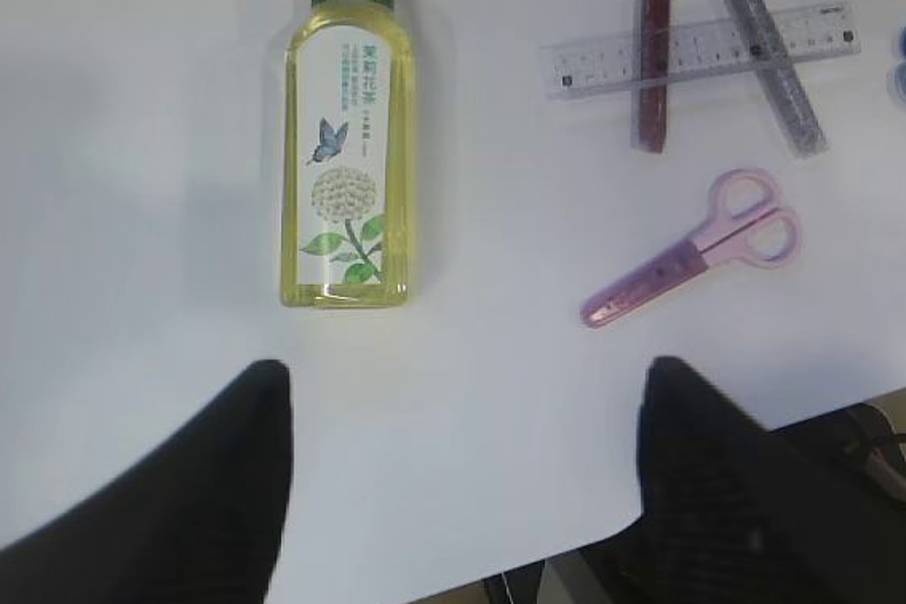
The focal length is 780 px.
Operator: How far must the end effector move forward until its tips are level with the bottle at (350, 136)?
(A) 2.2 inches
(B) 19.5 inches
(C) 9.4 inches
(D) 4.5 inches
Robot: (C)
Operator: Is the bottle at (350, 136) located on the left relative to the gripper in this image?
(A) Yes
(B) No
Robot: (A)
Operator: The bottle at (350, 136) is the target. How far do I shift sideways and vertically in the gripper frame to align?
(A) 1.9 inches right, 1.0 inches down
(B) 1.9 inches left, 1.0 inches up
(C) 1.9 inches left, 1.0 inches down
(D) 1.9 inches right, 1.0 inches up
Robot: (C)
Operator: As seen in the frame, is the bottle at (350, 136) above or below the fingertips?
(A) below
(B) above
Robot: (B)
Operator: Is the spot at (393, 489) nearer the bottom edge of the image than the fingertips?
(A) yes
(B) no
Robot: (A)
